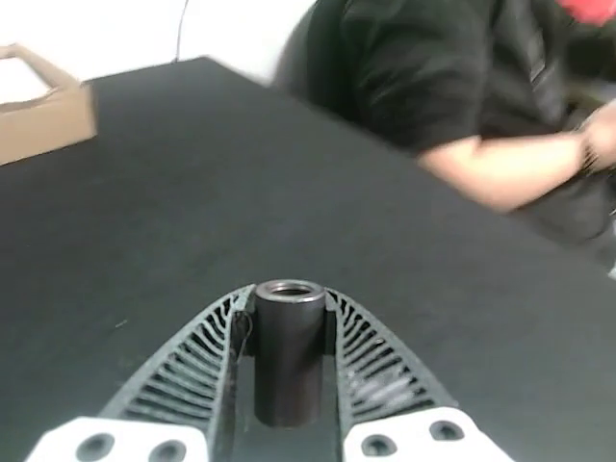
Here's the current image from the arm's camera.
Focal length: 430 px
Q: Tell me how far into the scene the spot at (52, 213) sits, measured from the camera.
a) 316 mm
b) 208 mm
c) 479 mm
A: a
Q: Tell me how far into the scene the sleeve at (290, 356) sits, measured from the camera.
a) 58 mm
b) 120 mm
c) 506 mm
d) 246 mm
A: b
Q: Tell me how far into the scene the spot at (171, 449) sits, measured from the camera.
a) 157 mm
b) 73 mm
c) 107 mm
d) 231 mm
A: b
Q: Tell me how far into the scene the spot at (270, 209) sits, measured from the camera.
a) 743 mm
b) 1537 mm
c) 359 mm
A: c
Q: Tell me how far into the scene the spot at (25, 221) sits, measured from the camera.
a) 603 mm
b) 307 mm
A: b
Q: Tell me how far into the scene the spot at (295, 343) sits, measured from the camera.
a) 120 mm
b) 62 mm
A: a
